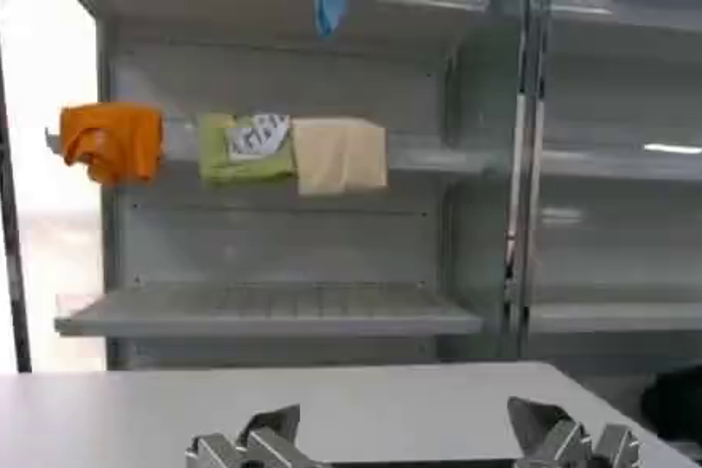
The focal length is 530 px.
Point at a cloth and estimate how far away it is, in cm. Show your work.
Position in the image: (110, 131)
Endpoints: (63, 143), (160, 143)
Size in pixels = 160 − 63 = 97 px
Actual size ≈ 18.2 cm
Distance from the camera = focal length × actual size / size in pixels = 530 × 18.2 / 97 = 99.4 cm
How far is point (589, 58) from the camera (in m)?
1.511
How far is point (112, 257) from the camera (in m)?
1.417
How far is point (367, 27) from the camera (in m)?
1.270
